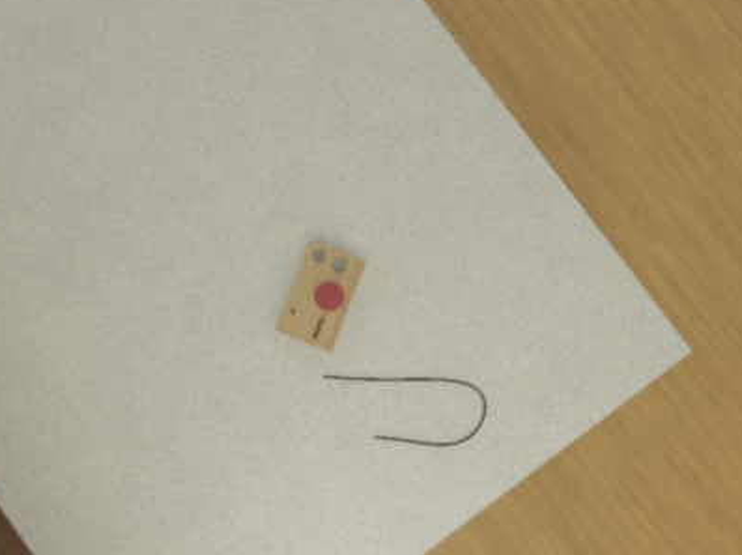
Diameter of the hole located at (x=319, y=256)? about 0.7 in
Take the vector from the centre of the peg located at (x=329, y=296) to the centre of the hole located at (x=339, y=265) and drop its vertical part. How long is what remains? about 1.6 in
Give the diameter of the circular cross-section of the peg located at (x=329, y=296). about 1.5 in
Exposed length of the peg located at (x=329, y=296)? about 0.3 in
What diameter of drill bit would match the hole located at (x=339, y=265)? about 0.8 in
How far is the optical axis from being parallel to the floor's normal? about 6 degrees
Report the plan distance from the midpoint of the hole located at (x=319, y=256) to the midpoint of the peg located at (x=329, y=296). about 2.1 in
